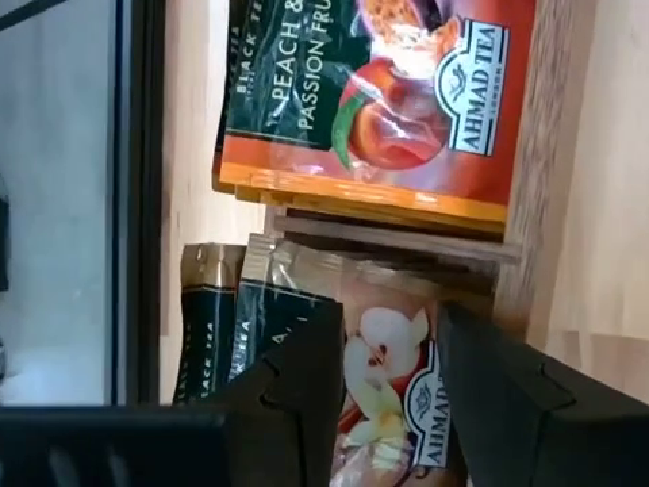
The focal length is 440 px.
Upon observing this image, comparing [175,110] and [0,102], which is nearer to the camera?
[175,110]

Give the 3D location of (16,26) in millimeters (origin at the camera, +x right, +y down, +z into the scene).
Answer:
(-1457, -1031, 2170)

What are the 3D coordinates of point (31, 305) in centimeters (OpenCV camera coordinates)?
(-136.1, 28.7, 211.3)

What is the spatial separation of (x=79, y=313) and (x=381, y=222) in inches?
82.17

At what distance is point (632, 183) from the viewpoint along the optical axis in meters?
0.118

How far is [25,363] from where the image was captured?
2.154 metres

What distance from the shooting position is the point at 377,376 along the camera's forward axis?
0.099 m

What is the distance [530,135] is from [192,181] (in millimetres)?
172

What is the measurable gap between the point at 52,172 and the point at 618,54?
229.3 cm

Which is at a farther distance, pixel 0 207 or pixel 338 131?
pixel 0 207

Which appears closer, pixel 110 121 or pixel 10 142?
pixel 110 121

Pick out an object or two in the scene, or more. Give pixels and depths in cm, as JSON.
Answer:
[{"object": "pale sachet", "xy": [390, 353], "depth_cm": 10.0}, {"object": "red-orange peach sachet", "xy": [377, 94], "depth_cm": 10.0}]

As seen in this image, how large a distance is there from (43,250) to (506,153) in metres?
2.345

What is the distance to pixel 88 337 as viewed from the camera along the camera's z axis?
73.18 inches

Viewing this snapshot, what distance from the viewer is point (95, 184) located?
1810 millimetres

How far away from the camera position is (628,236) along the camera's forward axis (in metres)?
0.118

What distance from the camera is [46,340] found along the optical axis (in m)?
2.042

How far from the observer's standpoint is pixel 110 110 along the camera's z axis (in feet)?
0.788
